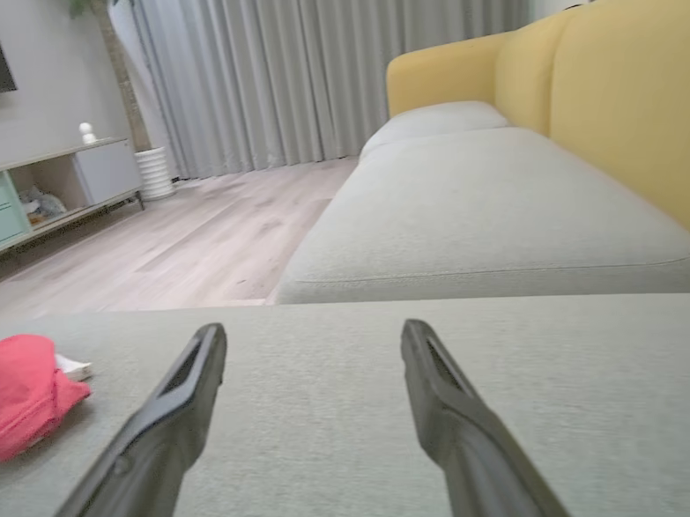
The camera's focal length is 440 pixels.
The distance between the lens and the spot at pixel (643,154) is 77.5 centimeters.
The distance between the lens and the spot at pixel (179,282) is 159.5 centimeters.
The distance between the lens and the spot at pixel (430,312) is 38.4 centimeters.
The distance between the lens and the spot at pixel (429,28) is 334.0 centimeters.
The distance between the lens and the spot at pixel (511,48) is 200.7 centimeters.
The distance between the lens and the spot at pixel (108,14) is 305.1 centimeters.
